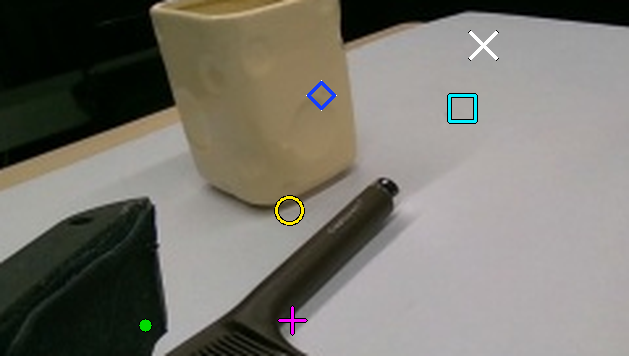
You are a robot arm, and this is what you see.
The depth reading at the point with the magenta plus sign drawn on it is 25 cm.
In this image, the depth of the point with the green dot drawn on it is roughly 9 cm.
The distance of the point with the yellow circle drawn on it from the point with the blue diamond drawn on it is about 7 cm.
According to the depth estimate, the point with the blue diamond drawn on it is 32 cm from the camera.
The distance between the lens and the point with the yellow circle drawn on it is 33 cm.
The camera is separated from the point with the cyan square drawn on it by 43 cm.
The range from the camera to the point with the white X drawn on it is 57 cm.
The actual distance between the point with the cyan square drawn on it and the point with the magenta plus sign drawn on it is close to 25 cm.
